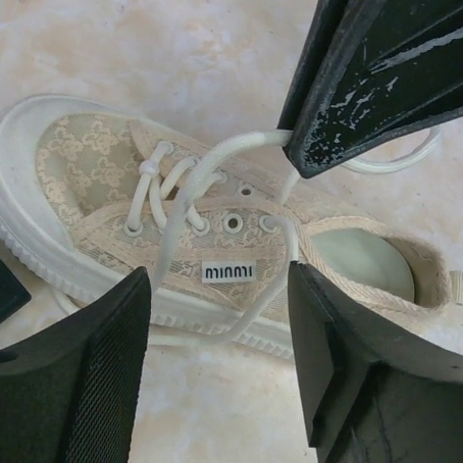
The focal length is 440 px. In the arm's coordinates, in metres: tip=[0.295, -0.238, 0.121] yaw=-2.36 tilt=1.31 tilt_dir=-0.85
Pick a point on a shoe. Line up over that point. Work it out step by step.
Shoe: at (92, 192)
Spot straight below the gripper: (195, 314)
Offset right in the image ≈ -0.054 m
Offset up in the image ≈ 0.059 m
Image right, in the arm's axes = (cos(yaw), sin(yaw)) = (cos(-2.36), sin(-2.36)) = (-0.710, -0.704)
Image up, in the arm's axes = (-sin(yaw), cos(yaw)) = (0.704, -0.710)
Move = offset right * image right + offset up * image up = -0.054 * (-0.710, -0.704) + 0.059 * (0.704, -0.710) = (0.080, -0.004) m
Goal = tip + move = (0.295, -0.238) + (0.080, -0.004) = (0.375, -0.242) m
Distance to move = sqrt(0.080^2 + (-0.004)^2) = 0.080 m
Lined up already (within 0.02 m)? 0.080 >= 0.02, so no
